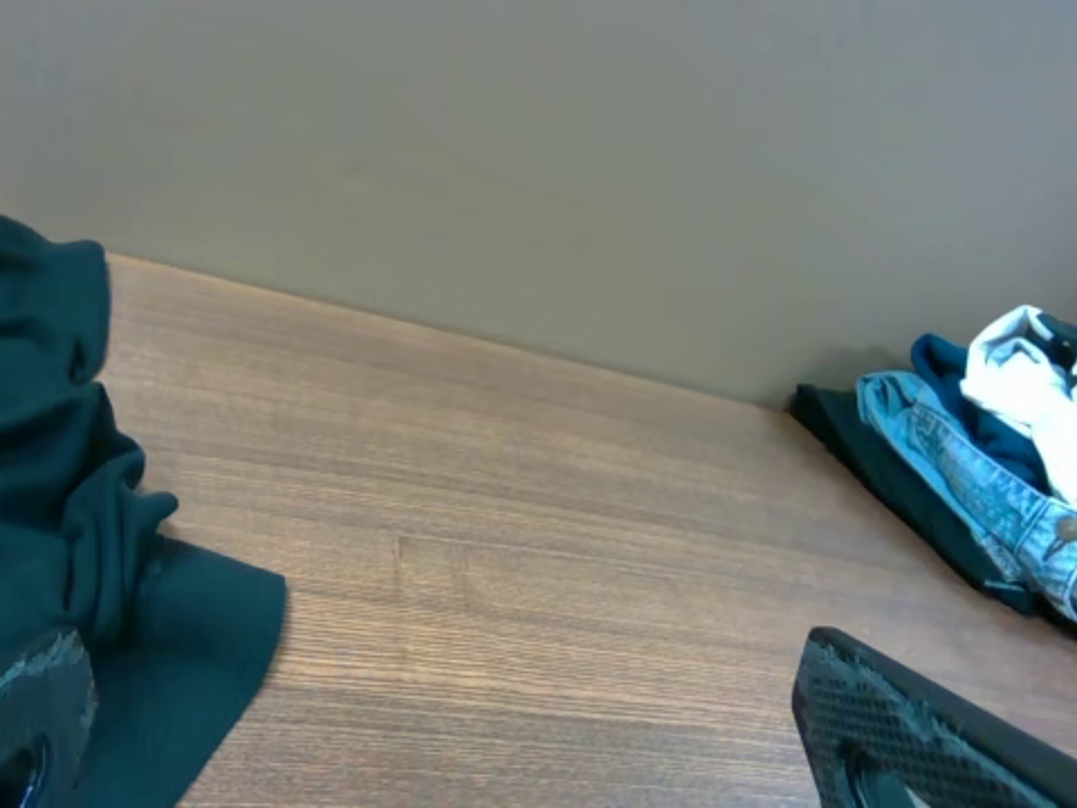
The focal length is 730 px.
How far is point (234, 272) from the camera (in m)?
0.593
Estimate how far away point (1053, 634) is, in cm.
51.6
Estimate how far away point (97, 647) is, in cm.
23.9
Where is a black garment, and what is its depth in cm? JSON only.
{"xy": [824, 407], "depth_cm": 68.2}
